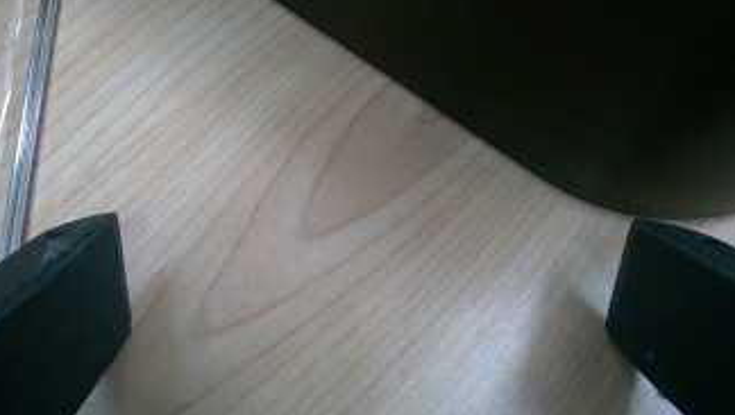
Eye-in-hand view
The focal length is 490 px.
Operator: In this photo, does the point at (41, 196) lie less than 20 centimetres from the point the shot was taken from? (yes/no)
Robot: yes
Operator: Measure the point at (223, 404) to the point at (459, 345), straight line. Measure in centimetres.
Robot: 4.5 centimetres
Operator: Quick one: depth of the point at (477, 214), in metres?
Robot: 0.108 metres
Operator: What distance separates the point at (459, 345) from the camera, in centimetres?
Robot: 9.5 centimetres
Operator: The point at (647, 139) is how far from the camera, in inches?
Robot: 3.5 inches
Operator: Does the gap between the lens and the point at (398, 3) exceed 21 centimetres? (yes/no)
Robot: no
